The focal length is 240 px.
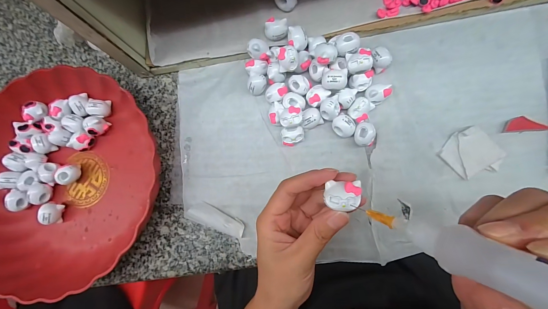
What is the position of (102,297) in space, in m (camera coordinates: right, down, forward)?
(-0.375, 0.312, 0.517)

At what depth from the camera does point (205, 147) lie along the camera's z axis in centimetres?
28.2

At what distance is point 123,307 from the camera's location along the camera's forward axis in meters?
0.521

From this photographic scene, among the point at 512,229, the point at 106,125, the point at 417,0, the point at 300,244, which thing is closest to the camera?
the point at 512,229

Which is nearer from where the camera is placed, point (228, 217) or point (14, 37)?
point (228, 217)

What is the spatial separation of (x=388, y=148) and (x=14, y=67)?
0.508 metres

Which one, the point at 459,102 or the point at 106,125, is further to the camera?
the point at 106,125

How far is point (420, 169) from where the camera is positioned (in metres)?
0.245

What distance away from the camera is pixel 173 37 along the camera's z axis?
28.2cm

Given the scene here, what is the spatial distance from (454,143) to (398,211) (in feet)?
0.296

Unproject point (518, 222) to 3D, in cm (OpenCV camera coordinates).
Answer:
(10.3, 2.9, 10.0)

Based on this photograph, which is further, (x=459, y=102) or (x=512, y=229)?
(x=459, y=102)

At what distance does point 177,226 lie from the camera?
0.277 meters

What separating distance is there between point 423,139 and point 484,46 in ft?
0.410

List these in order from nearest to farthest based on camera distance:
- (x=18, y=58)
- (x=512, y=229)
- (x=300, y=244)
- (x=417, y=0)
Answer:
(x=512, y=229), (x=300, y=244), (x=417, y=0), (x=18, y=58)

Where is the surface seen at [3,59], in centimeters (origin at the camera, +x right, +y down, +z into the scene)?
(-38.6, -13.6, 33.8)

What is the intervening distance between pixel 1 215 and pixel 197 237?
0.792 feet

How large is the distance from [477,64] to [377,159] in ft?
0.489

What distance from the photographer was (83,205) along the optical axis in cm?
29.3

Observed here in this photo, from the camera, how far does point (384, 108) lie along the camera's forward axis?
0.262m

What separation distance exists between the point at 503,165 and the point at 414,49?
15.0 cm

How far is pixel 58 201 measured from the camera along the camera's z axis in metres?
0.296

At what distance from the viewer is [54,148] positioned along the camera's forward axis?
30.1cm
